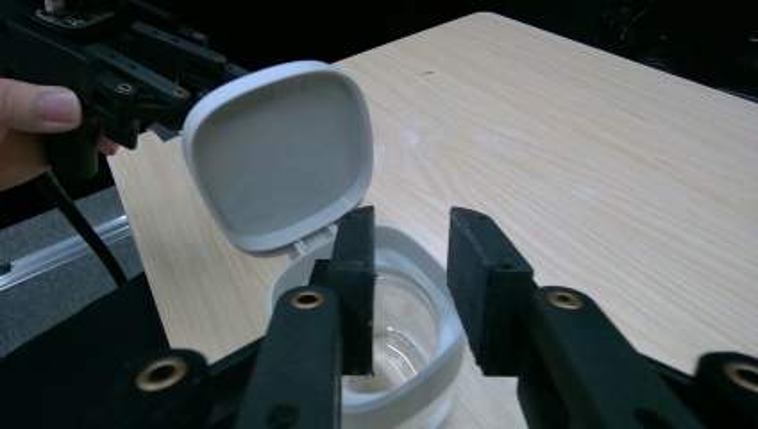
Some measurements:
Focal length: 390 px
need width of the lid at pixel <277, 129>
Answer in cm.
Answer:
Somewhere near 7.6 centimeters.
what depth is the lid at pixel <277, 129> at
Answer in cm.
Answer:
The camera is 15.4 centimeters from the lid at pixel <277, 129>.
